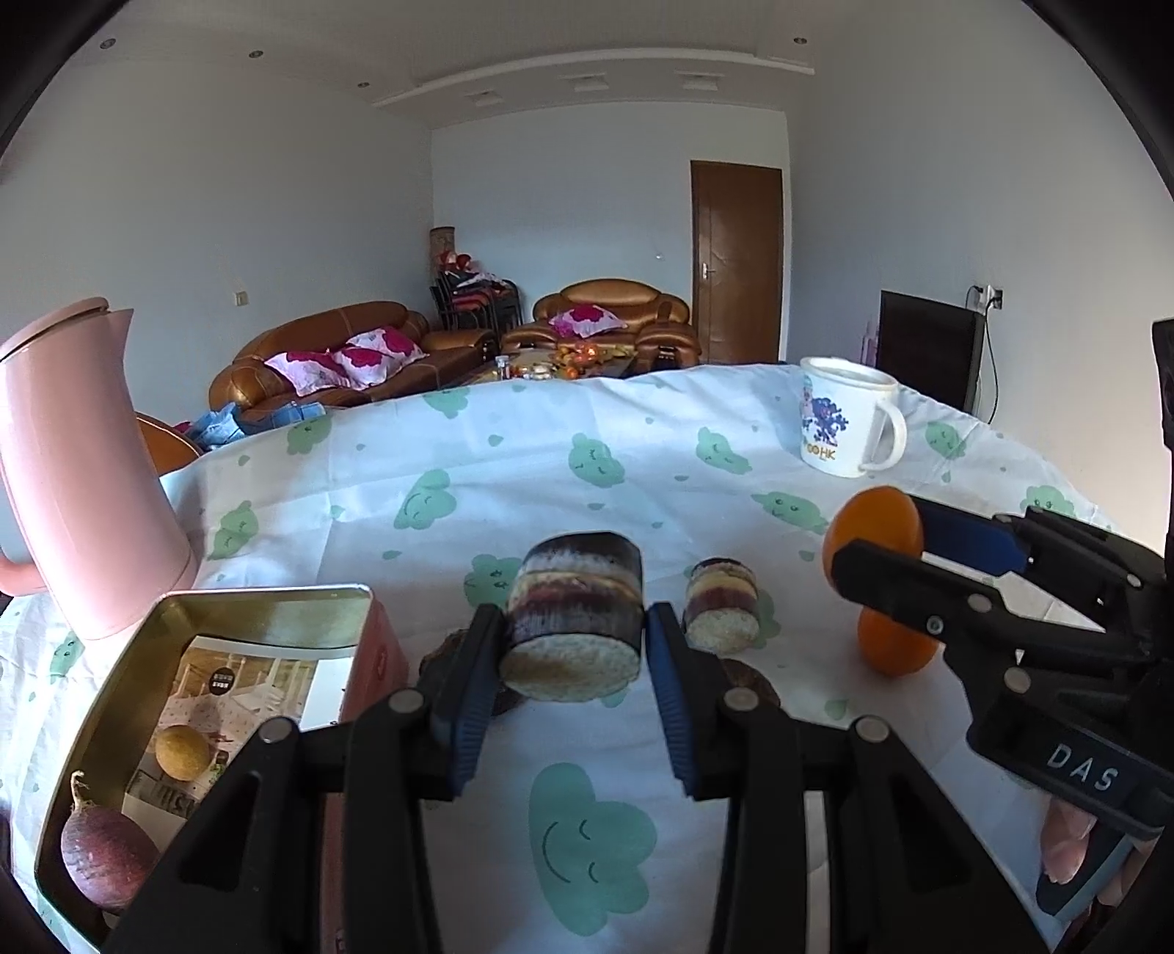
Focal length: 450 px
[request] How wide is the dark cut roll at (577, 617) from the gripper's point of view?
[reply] The dark cut roll at (577, 617) has a width of 3.5cm.
